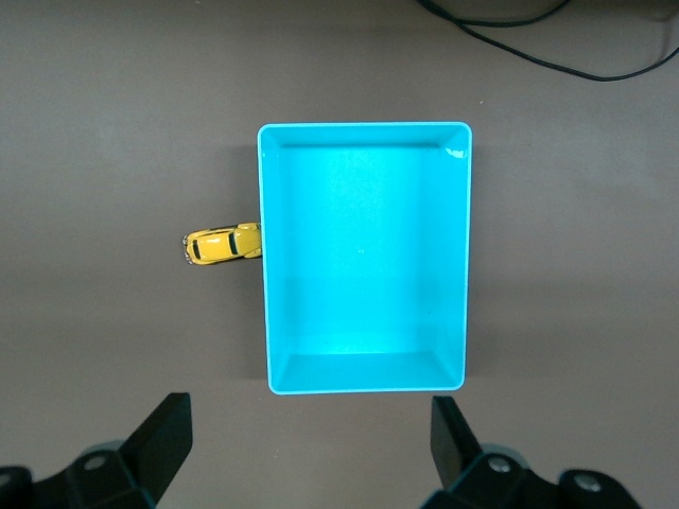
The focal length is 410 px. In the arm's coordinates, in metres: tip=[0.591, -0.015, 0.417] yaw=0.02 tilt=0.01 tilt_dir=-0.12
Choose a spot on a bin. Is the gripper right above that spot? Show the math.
Bin: at (361, 317)
Going straight down, the gripper lands at: (328, 265)
Error right in the image ≈ 0.044 m
Error up in the image ≈ -0.076 m
Image right, in the arm's axes = (cos(yaw), sin(yaw)) = (cos(0.02), sin(0.02)) = (1.000, 0.020)
Image up, in the arm's axes = (-sin(yaw), cos(yaw)) = (-0.020, 1.000)
Move = error right × image right + error up × image up = 0.044 × (1.000, 0.020) + (-0.076) × (-0.020, 1.000) = (0.046, -0.075) m
Target = tip + move = (0.591, -0.015) + (0.046, -0.075) = (0.637, -0.090) m
Distance to move = √(0.046² + (-0.075)²) = 0.088 m
Lined up (within 0.02 m)? 0.088 ≥ 0.02, so no
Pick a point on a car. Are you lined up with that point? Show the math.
Car: at (221, 245)
Going straight down, the gripper lands at: (328, 265)
Error right in the image ≈ -0.138 m
Error up in the image ≈ 0.032 m
Image right, in the arm's axes = (cos(yaw), sin(yaw)) = (cos(0.02), sin(0.02)) = (1.000, 0.020)
Image up, in the arm's axes = (-sin(yaw), cos(yaw)) = (-0.020, 1.000)
Move = error right × image right + error up × image up = -0.138 × (1.000, 0.020) + 0.032 × (-0.020, 1.000) = (-0.139, 0.029) m
Target = tip + move = (0.591, -0.015) + (-0.139, 0.029) = (0.452, 0.014) m
Distance to move = √((-0.139)² + 0.029²) = 0.142 m
Lined up (within 0.02 m)? 0.142 ≥ 0.02, so no
